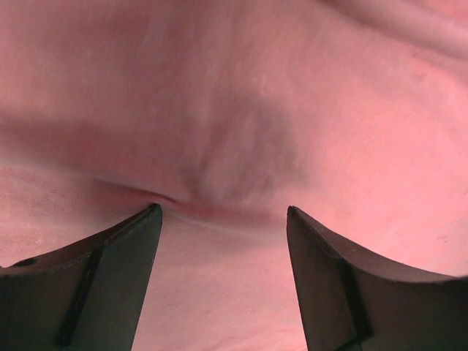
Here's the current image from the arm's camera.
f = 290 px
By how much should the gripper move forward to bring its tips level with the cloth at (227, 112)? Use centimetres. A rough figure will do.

Approx. 3 centimetres

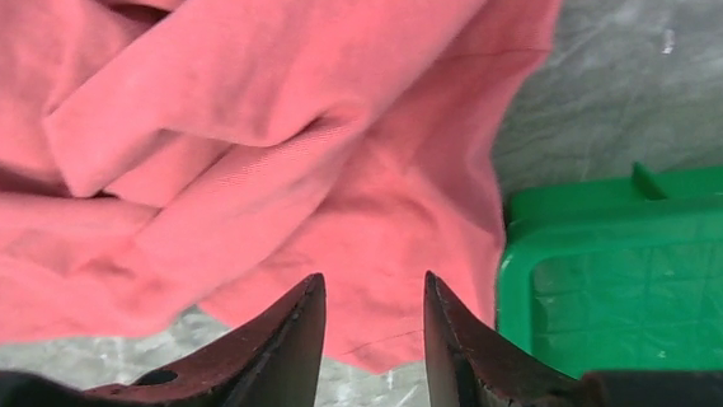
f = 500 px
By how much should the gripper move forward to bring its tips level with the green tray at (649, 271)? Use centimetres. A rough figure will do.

Approx. 5 centimetres

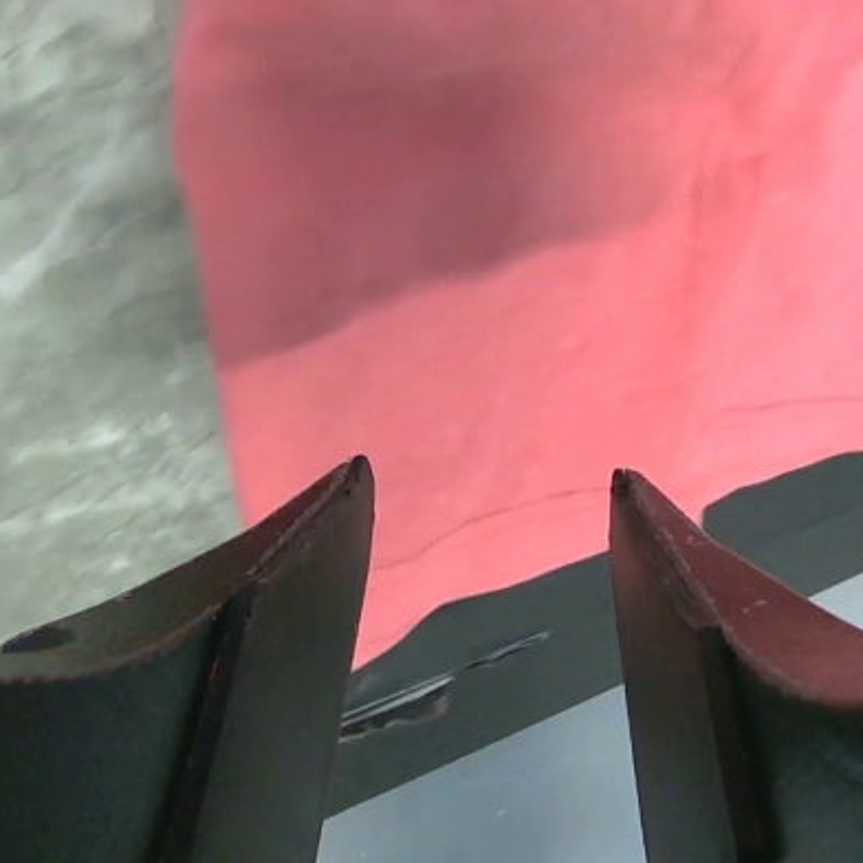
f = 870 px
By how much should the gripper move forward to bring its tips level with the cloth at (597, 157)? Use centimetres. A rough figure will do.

Approx. 8 centimetres

